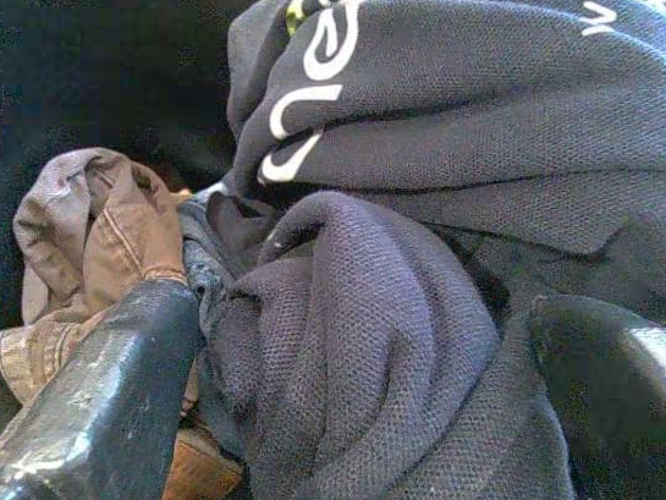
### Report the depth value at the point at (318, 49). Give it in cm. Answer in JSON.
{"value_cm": 14.3}

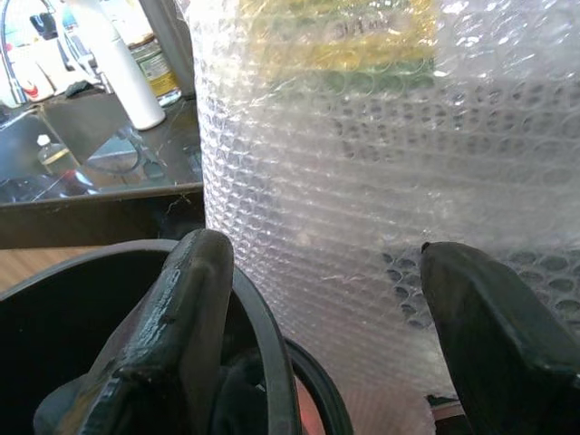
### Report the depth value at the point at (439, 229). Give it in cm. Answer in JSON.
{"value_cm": 14.7}

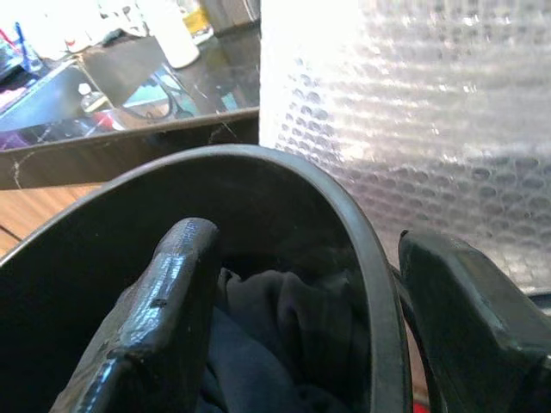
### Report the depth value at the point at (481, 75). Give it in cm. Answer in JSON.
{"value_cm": 13.3}

